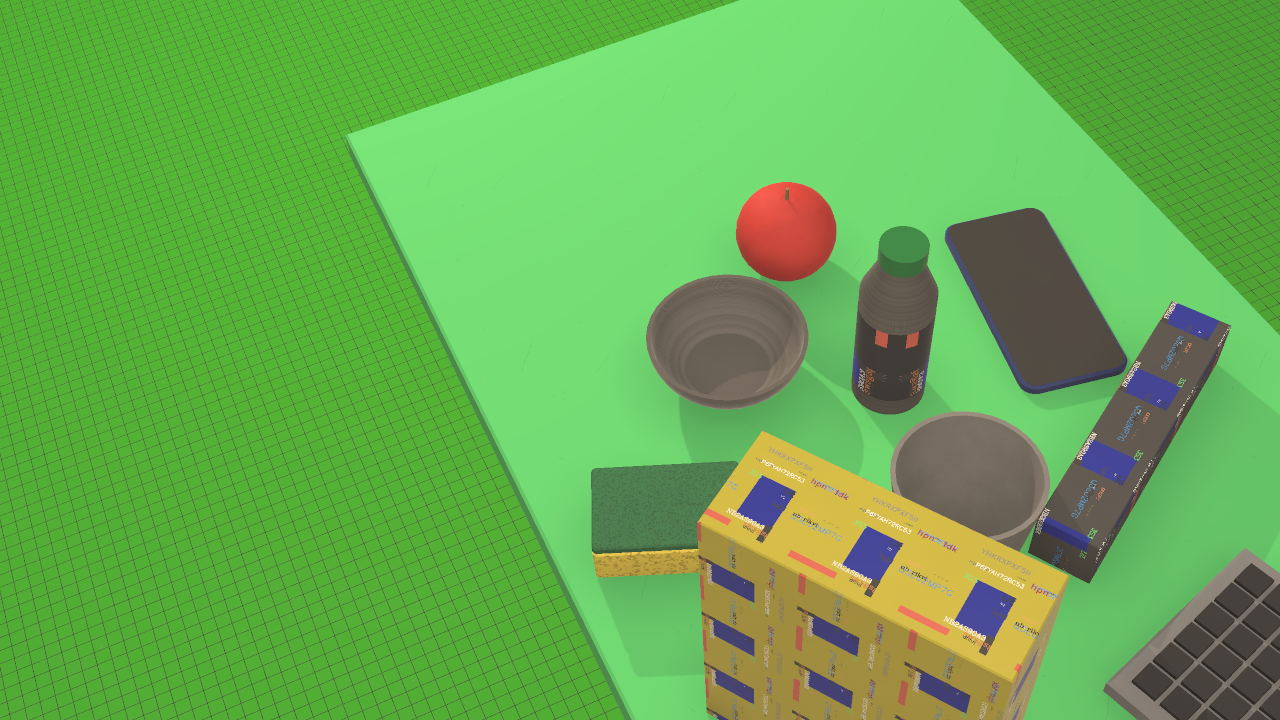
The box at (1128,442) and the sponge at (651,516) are 294 millimetres apart.
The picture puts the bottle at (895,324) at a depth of 922 millimetres.
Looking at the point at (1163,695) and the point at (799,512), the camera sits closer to the point at (799,512).
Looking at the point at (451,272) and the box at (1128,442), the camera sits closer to the box at (1128,442).
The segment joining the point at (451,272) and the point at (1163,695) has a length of 555 millimetres.
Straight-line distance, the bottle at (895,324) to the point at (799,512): 245 millimetres.
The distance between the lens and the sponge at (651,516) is 915 millimetres.
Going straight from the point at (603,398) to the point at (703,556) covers 298 millimetres.
